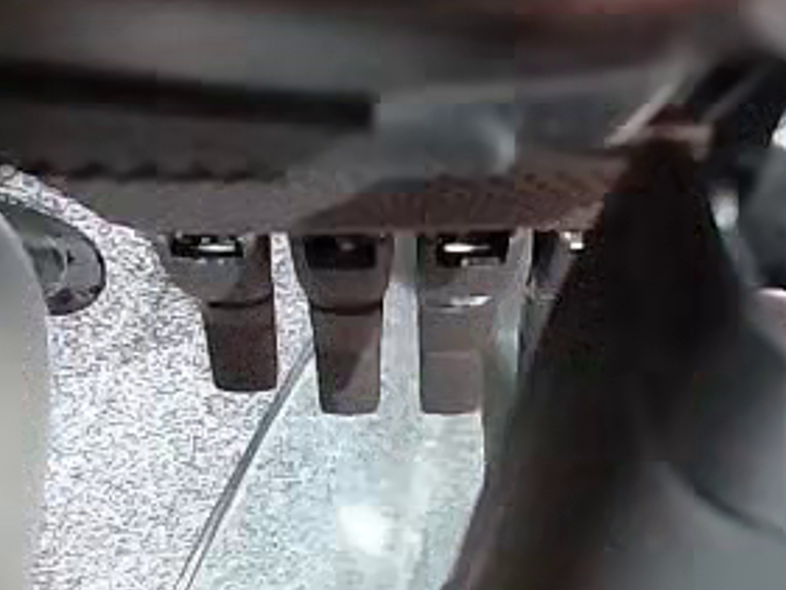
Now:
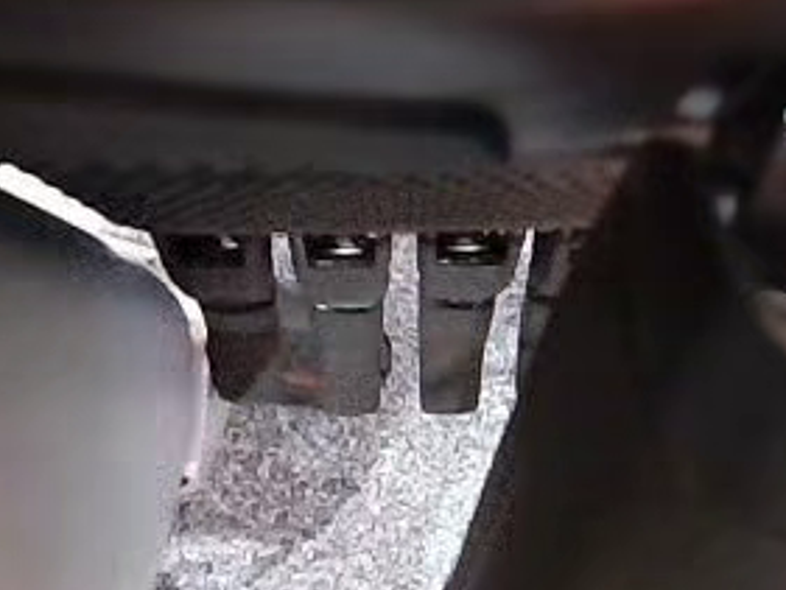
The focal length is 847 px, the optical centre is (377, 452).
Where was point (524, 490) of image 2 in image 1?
on the gripper
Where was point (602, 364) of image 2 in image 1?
on the gripper
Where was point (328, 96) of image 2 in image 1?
on the gripper
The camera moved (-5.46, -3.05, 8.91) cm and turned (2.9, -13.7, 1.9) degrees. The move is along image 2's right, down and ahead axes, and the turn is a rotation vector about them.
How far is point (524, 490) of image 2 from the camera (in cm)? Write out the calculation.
Match in image 1: it moves with the camera, so can't triangulate
Depth by eye ≈ 6.6 cm
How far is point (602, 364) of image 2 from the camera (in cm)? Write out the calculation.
Match in image 1: it moves with the camera, so can't triangulate
Depth by eye ≈ 5.8 cm
